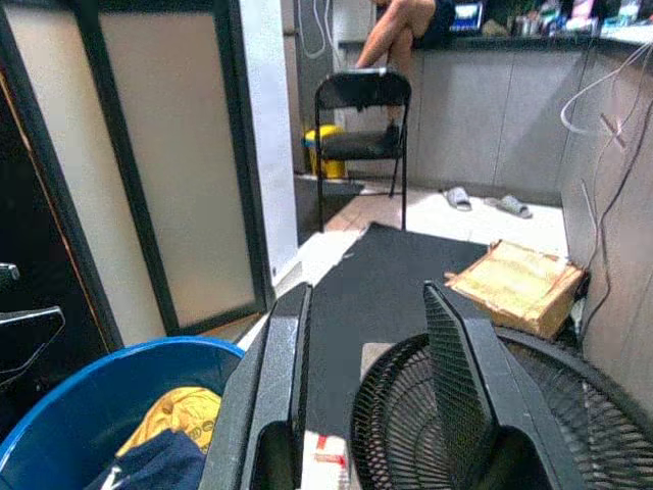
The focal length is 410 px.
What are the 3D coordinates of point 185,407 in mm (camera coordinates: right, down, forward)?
(-197, 232, 575)

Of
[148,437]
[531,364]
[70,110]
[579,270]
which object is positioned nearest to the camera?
[531,364]

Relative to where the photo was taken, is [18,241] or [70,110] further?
[70,110]

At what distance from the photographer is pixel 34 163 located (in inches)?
18.24

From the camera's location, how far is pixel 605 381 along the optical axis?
1.180 feet

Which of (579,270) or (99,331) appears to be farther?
(579,270)

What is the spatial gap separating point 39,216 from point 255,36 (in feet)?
2.69

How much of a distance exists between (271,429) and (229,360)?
0.52 metres

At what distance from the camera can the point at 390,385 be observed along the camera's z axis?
490 millimetres

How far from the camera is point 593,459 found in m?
0.37

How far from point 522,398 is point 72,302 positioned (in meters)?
0.59

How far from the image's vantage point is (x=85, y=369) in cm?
53.1

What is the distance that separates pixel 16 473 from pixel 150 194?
729 mm

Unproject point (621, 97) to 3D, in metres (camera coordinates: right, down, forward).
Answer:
(0.817, -0.398, 1.144)

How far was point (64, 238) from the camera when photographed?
1.683 feet

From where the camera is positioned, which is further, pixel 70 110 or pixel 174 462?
pixel 70 110

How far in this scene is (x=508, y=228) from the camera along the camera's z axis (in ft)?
6.01

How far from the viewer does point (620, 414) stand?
35.2cm

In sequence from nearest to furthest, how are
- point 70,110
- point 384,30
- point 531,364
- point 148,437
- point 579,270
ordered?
point 531,364 < point 148,437 < point 70,110 < point 579,270 < point 384,30

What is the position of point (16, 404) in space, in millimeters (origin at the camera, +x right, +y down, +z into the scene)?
(-370, 195, 495)

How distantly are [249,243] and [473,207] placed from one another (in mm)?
1219

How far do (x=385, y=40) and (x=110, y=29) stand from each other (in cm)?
107.8

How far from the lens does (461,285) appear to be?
3.814 ft
